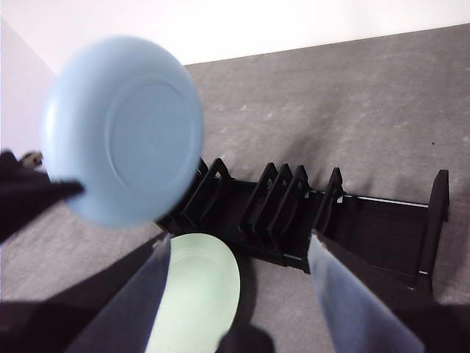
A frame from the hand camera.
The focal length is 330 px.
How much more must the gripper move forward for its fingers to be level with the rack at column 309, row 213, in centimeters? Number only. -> 28.3
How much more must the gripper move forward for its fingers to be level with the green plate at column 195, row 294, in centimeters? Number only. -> 25.2
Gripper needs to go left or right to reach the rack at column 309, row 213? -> right
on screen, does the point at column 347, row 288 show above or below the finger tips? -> below
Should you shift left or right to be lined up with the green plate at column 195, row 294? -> left
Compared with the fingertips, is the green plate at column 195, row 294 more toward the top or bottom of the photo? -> bottom
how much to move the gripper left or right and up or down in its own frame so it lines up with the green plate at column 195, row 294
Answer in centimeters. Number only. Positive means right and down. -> -6.2, 24.7
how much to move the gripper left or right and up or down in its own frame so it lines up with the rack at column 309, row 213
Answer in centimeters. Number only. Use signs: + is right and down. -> 9.4, 13.8
